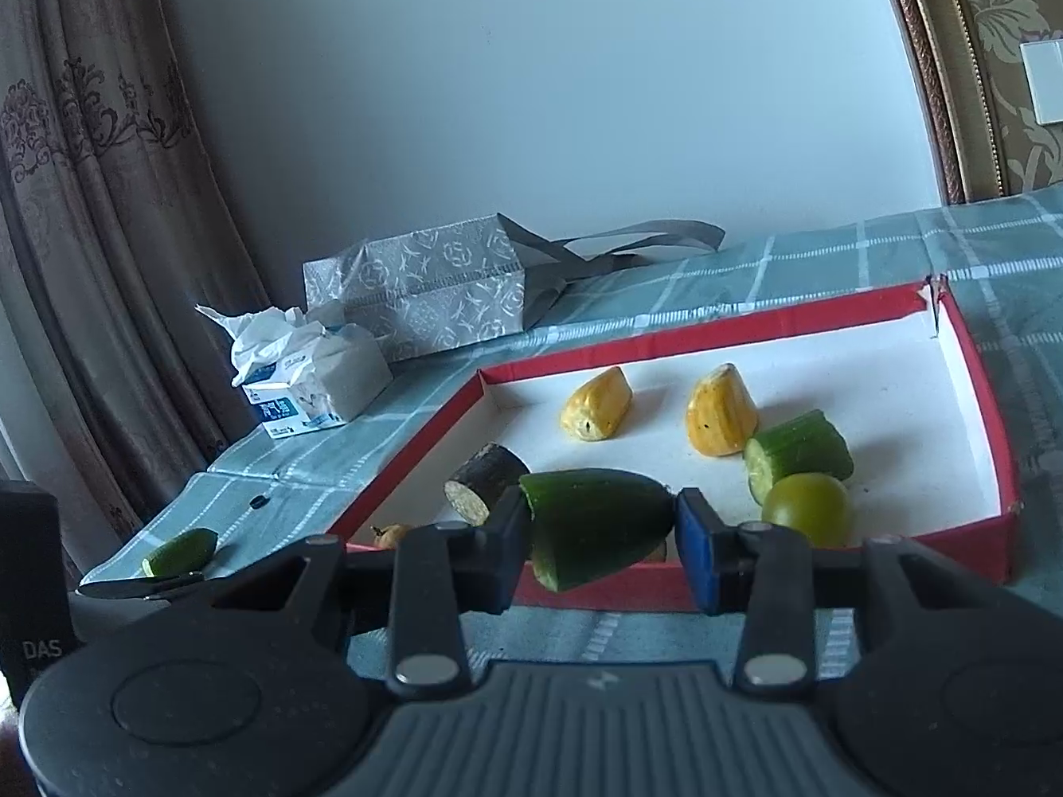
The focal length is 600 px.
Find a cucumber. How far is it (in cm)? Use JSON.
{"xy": [598, 518], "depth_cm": 12.7}
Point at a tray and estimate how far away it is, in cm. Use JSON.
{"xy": [890, 361], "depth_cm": 29.3}
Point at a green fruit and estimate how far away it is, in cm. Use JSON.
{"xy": [810, 504], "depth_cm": 19.0}
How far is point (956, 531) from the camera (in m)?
0.148
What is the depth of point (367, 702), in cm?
4.9
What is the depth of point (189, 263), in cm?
91.9
